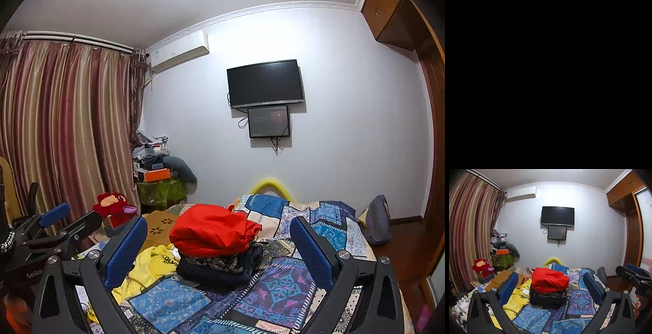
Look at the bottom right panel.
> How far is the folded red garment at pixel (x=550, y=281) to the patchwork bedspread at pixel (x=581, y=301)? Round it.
29 cm
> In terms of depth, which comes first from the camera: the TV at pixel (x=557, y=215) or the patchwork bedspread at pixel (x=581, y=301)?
The patchwork bedspread
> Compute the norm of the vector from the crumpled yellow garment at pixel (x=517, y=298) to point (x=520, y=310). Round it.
10 cm
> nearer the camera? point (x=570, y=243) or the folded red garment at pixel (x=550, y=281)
The folded red garment at pixel (x=550, y=281)
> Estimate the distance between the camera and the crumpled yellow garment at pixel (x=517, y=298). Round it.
43 cm
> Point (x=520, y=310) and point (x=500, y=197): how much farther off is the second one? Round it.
96 cm
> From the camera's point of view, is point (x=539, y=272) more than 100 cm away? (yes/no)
No
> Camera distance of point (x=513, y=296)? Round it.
44 cm
